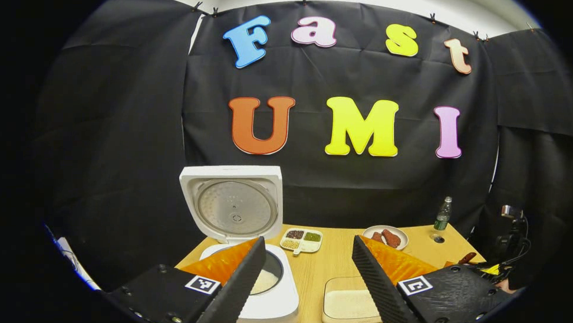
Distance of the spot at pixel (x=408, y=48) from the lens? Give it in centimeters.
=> 59 cm
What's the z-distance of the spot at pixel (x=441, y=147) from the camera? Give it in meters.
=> 0.62 m
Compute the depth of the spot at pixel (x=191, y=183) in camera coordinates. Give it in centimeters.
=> 36 cm
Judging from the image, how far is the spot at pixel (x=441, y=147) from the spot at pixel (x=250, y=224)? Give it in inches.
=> 33 in
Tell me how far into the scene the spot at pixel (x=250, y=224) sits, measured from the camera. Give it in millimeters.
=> 439 mm
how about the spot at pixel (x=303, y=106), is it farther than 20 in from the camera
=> yes
